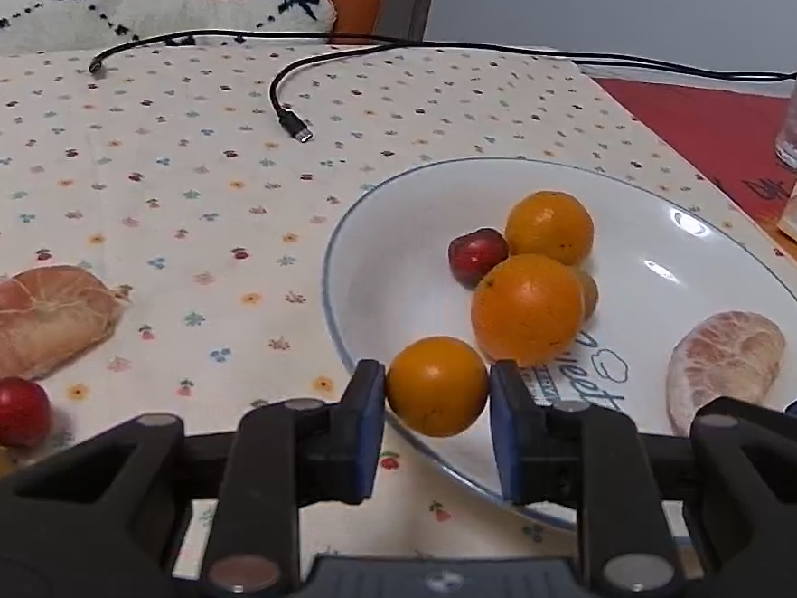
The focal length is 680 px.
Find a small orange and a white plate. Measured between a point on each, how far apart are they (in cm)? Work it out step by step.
Small orange: pixel (547, 222), depth ~ 28.8 cm
White plate: pixel (662, 267), depth ~ 31.4 cm
Difference in the image plane ~ 6.5 cm
Depth difference = 31.4 - 28.8 = 2.6 cm
Straight-line distance = sqrt(difference in the image plane**2 + depth difference**2) = sqrt(6.5**2 + 2.6**2) = 7.0 cm
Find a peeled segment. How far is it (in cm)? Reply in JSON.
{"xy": [44, 316], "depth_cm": 20.7}
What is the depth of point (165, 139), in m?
0.351
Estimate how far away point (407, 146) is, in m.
0.398
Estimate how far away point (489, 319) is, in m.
0.242
